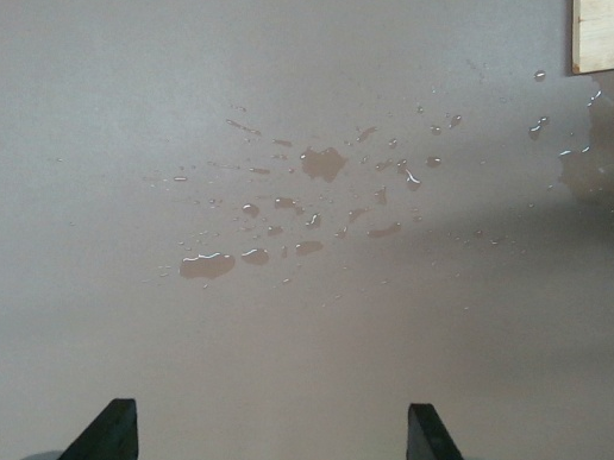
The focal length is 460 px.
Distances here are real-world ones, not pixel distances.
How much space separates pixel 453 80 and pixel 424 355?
356 mm

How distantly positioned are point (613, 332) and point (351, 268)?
0.367 m

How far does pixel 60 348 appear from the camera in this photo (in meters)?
0.628

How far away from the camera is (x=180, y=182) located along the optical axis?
0.576m

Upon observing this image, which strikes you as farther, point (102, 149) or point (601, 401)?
point (601, 401)

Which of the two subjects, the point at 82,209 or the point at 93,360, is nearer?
the point at 82,209

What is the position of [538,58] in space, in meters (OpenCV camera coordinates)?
(0.266, -0.197, 0.541)

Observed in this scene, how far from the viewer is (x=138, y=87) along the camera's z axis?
552 mm

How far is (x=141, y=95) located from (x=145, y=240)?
178 mm

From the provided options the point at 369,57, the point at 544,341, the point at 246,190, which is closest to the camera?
the point at 369,57

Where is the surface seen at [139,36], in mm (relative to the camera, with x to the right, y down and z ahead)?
(-193, -223, 539)

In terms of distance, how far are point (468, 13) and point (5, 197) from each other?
0.603 metres

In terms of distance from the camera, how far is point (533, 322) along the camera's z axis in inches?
24.11

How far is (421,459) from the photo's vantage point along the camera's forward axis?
130 millimetres

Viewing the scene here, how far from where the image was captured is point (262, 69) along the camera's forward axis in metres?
0.546

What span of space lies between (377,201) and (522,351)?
29.2 cm

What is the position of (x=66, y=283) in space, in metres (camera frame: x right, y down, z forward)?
(-0.322, 0.072, 0.606)

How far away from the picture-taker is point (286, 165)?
22.46 inches

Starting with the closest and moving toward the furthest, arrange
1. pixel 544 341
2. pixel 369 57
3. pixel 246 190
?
1. pixel 369 57
2. pixel 246 190
3. pixel 544 341

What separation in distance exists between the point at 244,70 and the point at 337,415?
47.6 cm

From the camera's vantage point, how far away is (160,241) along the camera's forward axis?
0.593 m

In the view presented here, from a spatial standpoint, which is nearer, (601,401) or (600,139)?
(600,139)

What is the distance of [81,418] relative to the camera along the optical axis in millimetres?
652
